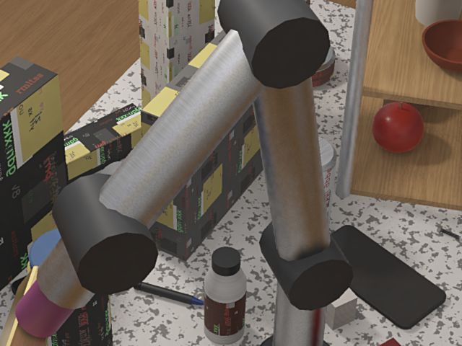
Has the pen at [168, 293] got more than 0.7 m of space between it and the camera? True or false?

True.

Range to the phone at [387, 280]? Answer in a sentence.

The phone at [387, 280] lies at roughly 1.38 m from the camera.

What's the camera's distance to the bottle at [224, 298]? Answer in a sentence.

The distance between the lens and the bottle at [224, 298] is 1.26 m.

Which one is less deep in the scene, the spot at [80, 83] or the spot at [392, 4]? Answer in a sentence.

Of the spot at [80, 83] and the spot at [392, 4], the lower depth value goes to the spot at [392, 4].

